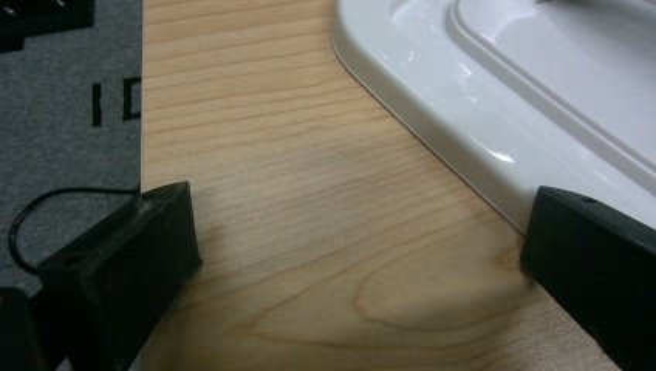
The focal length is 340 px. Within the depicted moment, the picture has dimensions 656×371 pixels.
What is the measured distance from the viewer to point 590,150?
0.373 ft

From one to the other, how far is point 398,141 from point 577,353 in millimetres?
78

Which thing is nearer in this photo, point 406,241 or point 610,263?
point 610,263

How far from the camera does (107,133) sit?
0.855 metres

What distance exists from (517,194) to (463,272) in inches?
1.10

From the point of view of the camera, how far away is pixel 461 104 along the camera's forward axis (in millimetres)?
108

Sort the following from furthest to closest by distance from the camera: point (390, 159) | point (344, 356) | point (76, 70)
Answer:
1. point (76, 70)
2. point (390, 159)
3. point (344, 356)

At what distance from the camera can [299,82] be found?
127 mm

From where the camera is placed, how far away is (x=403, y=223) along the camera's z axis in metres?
0.104

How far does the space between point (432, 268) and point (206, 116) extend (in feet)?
0.299

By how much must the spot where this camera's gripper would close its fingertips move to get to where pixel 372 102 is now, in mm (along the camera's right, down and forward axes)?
(6, -38, 9)

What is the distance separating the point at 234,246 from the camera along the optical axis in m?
0.100

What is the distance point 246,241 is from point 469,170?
73 mm

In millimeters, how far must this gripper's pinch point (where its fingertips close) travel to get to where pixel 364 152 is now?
19

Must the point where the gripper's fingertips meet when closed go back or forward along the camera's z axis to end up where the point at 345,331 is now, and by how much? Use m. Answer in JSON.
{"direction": "back", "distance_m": 0.023}

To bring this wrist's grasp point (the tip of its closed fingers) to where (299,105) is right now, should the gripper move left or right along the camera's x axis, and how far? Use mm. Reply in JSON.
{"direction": "left", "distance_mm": 20}

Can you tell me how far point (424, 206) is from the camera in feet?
0.348

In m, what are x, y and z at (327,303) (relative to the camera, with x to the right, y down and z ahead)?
(0.000, 0.033, 0.094)

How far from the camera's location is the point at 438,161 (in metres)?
0.113

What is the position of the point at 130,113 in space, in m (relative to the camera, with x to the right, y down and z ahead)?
(-0.521, -0.191, 0.881)

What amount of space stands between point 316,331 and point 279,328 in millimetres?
10

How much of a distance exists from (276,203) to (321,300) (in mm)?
33

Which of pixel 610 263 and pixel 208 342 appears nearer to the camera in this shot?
pixel 610 263

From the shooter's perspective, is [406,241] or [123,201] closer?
[406,241]

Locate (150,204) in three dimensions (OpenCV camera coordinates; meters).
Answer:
(-0.039, 0.004, 0.073)

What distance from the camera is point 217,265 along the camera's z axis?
9.8cm

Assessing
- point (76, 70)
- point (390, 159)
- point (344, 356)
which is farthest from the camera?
point (76, 70)
